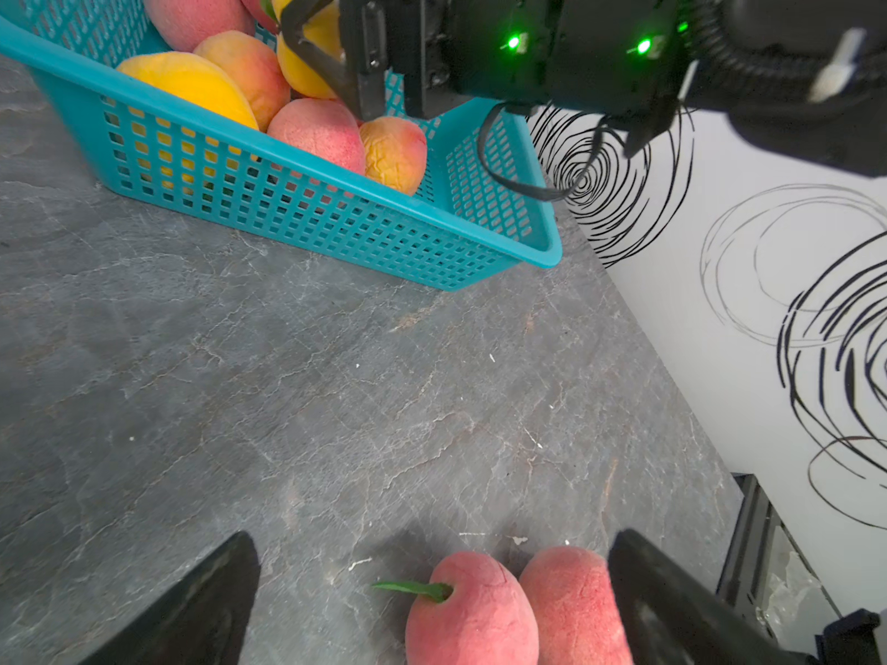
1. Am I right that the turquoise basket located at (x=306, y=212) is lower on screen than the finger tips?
no
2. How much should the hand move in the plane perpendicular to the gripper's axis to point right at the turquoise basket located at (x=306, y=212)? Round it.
8 cm to the left; 4 cm up
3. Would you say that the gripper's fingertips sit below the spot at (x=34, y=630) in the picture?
no
